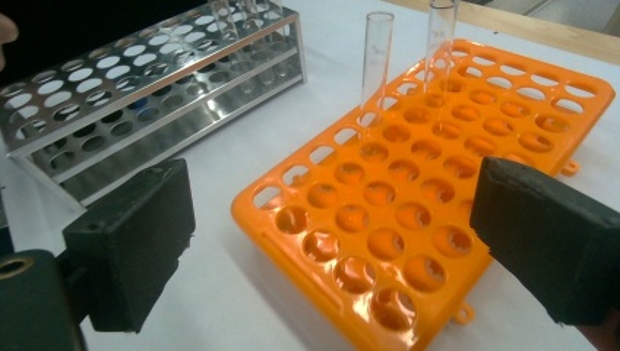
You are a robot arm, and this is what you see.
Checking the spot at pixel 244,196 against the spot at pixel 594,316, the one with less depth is the spot at pixel 594,316.
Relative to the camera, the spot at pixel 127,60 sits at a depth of 26.1 cm.
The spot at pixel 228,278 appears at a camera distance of 20.6 cm.
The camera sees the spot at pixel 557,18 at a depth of 169.1 cm.
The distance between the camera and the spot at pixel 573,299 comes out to 6.5 cm.
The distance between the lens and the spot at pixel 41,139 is 20.8 cm.
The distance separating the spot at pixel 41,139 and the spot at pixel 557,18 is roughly 226.7 cm.
